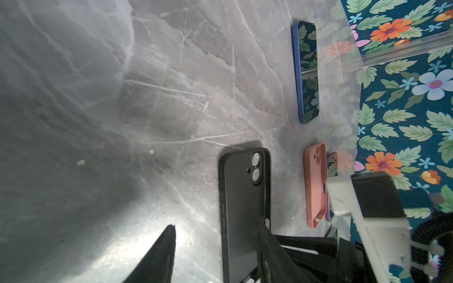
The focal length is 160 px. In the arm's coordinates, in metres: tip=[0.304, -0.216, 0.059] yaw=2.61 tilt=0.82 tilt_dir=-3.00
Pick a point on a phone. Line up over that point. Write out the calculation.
Phone: pixel (306, 73)
Where the gripper would land: (178, 209)
Gap right in the picture ≈ 0.218 m
Gap up in the picture ≈ 0.160 m
Picture right, in the arm's axes = (cos(yaw), sin(yaw)) = (cos(2.61), sin(2.61)) = (-0.862, 0.507)
Picture up, in the arm's axes = (-sin(yaw), cos(yaw)) = (-0.507, -0.862)
Move = gap right × picture right + gap up × picture up = 0.218 × (-0.862, 0.507) + 0.160 × (-0.507, -0.862) = (-0.269, -0.027) m
Target = tip + move = (0.304, -0.216) + (-0.269, -0.027) = (0.035, -0.243) m
Distance to move = √((-0.269)² + (-0.027)²) = 0.270 m
Already lined up (within 0.02 m)? 0.270 ≥ 0.02, so no
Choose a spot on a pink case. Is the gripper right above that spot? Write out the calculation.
Pink case: pixel (316, 183)
Where the gripper would land: (178, 209)
Gap right in the picture ≈ 0.306 m
Gap up in the picture ≈ -0.025 m, ignoring height (the point only appears above the landing spot because of the viewpoint)
Picture right, in the arm's axes = (cos(yaw), sin(yaw)) = (cos(2.61), sin(2.61)) = (-0.862, 0.507)
Picture up, in the arm's axes = (-sin(yaw), cos(yaw)) = (-0.507, -0.862)
Move = gap right × picture right + gap up × picture up = 0.306 × (-0.862, 0.507) + (-0.025) × (-0.507, -0.862) = (-0.251, 0.177) m
Target = tip + move = (0.304, -0.216) + (-0.251, 0.177) = (0.053, -0.039) m
Distance to move = √((-0.251)² + 0.177²) = 0.307 m
Lined up (within 0.02 m)? 0.307 ≥ 0.02, so no
